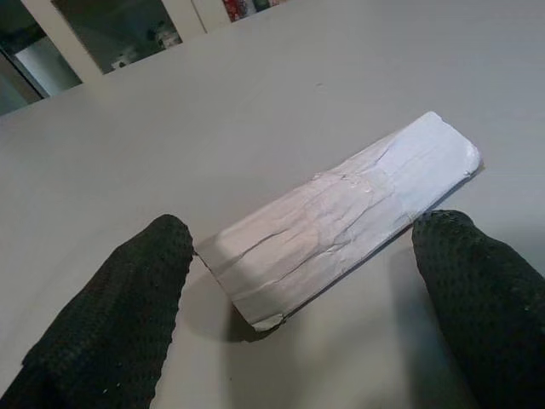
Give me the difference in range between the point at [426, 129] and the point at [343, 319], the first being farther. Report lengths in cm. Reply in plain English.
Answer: The point at [426, 129] is 2.3 cm farther back.
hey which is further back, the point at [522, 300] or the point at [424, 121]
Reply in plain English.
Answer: It's the point at [424, 121].
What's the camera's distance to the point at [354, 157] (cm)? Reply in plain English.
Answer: The depth is 12.4 cm.
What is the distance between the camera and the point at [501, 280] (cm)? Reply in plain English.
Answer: Looks like 6.5 cm.
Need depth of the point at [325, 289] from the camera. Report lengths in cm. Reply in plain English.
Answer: I'd say 11.7 cm.
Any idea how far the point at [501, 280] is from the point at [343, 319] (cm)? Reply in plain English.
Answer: About 5.2 cm, straight-line.
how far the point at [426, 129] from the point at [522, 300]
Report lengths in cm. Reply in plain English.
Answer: My estimate is 8.4 cm.
